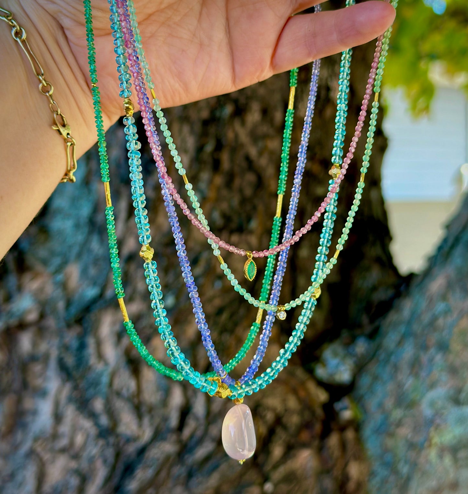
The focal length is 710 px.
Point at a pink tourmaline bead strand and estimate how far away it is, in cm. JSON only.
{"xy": [319, 210], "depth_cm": 31.9}
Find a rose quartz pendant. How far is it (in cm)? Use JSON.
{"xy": [239, 433], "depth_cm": 31.7}
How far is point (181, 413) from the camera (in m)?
0.381
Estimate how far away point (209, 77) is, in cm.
32.2
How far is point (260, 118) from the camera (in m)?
0.397
